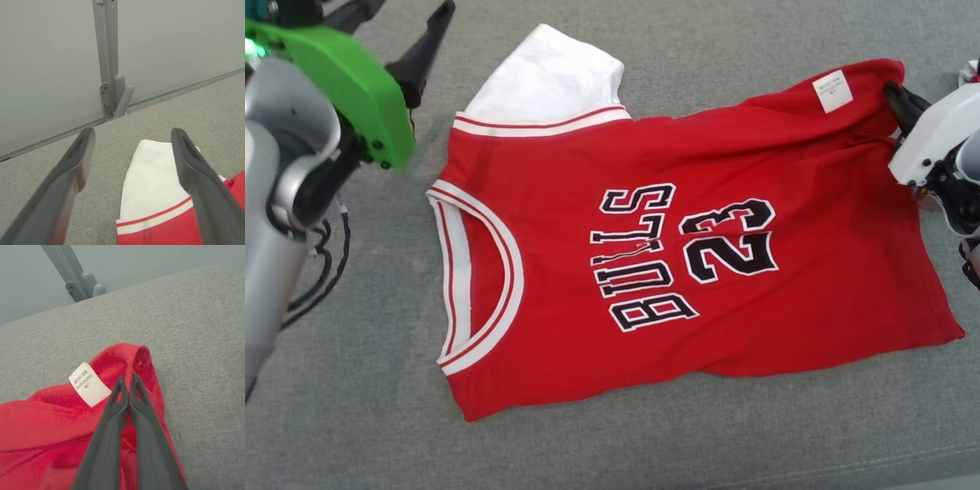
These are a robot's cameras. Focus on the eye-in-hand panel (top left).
distance from the metal post at (105,67) to point (179,2):
29.0 cm
the metal post at (105,67) range from camera:
58.6 cm
est. distance the white sleeve at (151,181) to point (128,94):
46.5 cm
depth order the white sleeve at (151,181) vs point (142,26) - farther:
point (142,26)
nearest to cam (point (187,152)|point (185,223)):
point (187,152)
point (73,119) distance from lens:
66.6 cm
camera depth of point (179,2):
55.4 cm
depth to point (128,94):
69.8 cm
